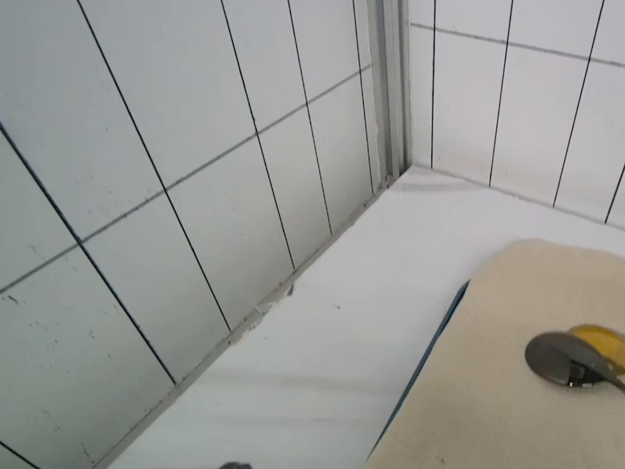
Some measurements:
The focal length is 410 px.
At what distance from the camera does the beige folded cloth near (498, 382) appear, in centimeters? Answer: About 24.4 cm.
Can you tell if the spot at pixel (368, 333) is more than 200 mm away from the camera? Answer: Yes
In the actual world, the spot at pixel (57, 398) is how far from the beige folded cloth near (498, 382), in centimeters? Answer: Around 28.8 cm, point to point.
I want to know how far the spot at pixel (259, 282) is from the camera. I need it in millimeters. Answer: 437 mm.
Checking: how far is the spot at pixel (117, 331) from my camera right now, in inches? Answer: About 13.6 in.
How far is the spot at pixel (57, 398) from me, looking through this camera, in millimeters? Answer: Approximately 327 mm.
